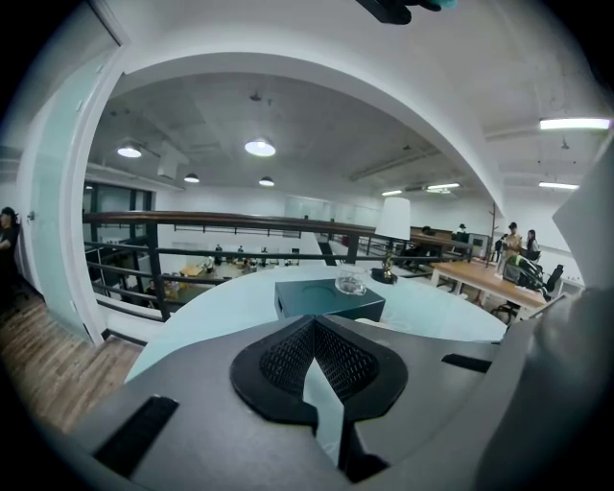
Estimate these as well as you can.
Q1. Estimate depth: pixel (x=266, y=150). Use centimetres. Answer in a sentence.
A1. Looking through the camera, pixel (x=266, y=150) is about 206.5 centimetres away.

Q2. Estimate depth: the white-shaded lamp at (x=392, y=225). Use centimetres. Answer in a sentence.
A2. Looking through the camera, the white-shaded lamp at (x=392, y=225) is about 55.7 centimetres away.

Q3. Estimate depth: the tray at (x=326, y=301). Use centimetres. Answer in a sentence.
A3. Looking through the camera, the tray at (x=326, y=301) is about 29.0 centimetres away.

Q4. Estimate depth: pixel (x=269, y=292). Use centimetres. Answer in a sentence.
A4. Looking through the camera, pixel (x=269, y=292) is about 43.1 centimetres away.

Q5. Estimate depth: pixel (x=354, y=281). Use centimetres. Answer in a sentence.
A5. Looking through the camera, pixel (x=354, y=281) is about 32.1 centimetres away.

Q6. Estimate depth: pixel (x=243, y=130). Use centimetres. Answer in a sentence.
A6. Looking through the camera, pixel (x=243, y=130) is about 293.8 centimetres away.

